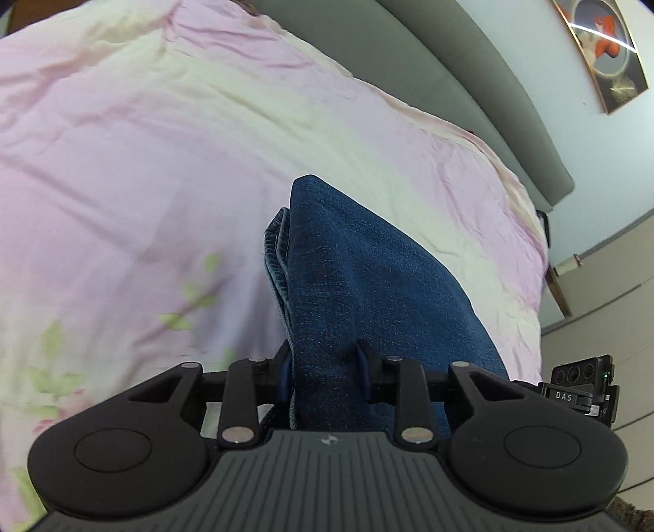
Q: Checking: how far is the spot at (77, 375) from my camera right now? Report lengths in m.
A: 0.147
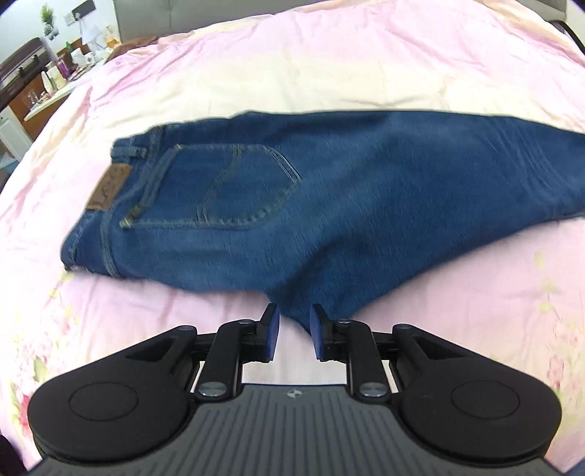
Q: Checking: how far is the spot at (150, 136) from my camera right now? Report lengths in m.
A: 0.327
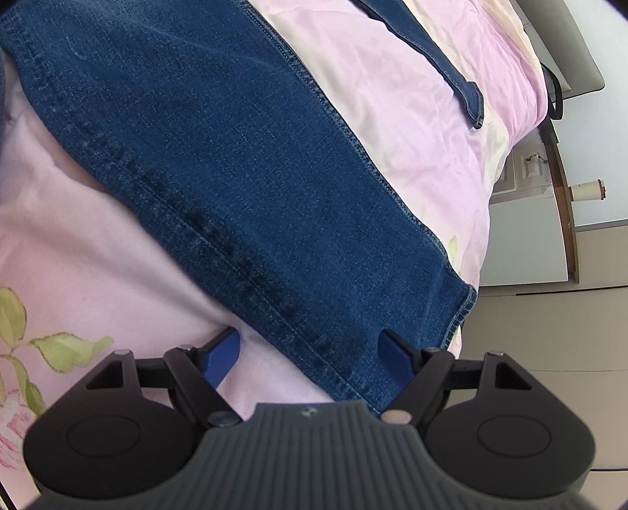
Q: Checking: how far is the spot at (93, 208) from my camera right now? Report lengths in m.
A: 0.113
